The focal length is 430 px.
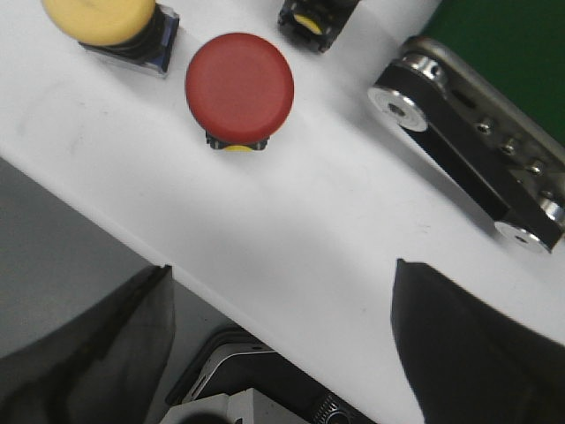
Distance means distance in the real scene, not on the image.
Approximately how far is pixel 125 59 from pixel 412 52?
12.1 centimetres

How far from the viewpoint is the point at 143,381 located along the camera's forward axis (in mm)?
97

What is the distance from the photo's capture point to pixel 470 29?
16.5cm

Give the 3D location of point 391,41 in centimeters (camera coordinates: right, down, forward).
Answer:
(5.7, -8.0, 23.1)

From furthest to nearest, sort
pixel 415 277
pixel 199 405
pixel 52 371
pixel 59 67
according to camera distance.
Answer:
pixel 199 405
pixel 59 67
pixel 415 277
pixel 52 371

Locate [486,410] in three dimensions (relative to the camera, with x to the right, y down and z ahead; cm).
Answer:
(3.5, 3.8, 7.6)

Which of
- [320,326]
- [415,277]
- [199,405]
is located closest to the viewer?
[415,277]

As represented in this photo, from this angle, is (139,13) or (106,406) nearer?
(106,406)

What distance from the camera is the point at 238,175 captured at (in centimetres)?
22.6

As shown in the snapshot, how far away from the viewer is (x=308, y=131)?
23.0 centimetres

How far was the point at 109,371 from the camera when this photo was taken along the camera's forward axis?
0.258 feet

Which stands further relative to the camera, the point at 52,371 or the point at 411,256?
the point at 411,256

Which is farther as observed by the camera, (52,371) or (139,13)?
(139,13)

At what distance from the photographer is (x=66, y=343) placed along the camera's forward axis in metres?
0.074

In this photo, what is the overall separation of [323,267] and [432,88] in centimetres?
11.3

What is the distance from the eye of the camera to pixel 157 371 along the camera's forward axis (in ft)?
0.348

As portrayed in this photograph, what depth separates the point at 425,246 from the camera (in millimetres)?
242

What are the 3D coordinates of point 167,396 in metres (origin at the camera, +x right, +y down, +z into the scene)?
(-0.246, 0.432, 0.926)

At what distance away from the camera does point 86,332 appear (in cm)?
7.8

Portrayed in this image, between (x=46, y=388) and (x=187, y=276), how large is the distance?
0.166m

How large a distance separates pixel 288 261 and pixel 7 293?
97.9 centimetres

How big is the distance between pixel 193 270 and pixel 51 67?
0.122m

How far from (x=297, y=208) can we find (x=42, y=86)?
0.139 m
